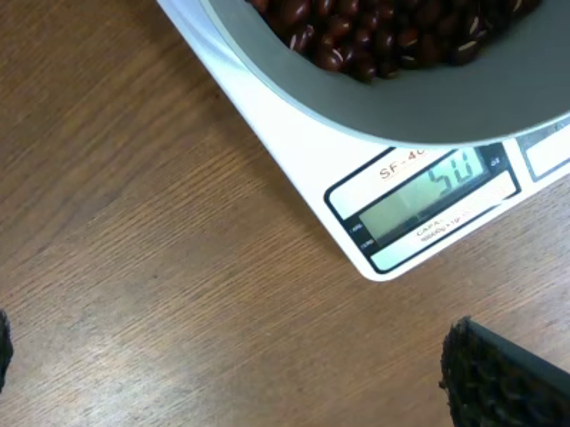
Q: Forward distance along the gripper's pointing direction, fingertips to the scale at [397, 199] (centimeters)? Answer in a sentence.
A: The fingertips would draw even with the scale at [397, 199] after a forward move of 9.0 centimeters.
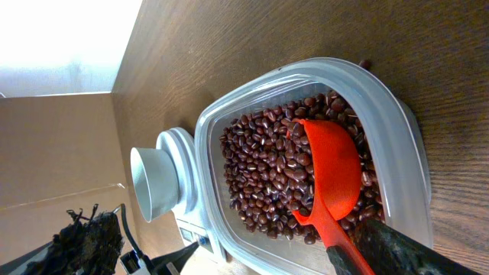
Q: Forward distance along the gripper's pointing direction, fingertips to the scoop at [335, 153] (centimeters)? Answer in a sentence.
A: The fingertips would draw even with the scoop at [335, 153] after a forward move of 3.4 centimeters.
